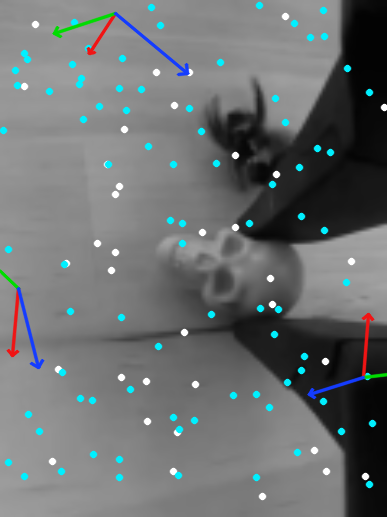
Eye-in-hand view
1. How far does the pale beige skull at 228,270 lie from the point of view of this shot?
9.5 cm
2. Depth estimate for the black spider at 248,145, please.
11.3 cm
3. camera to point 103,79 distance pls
10.8 cm
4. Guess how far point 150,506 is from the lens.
9.6 cm
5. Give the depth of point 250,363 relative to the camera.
10.7 cm
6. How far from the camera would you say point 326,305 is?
11.4 cm
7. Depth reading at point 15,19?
10.5 cm
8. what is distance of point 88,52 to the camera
10.8 cm
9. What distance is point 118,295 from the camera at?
10.2 cm
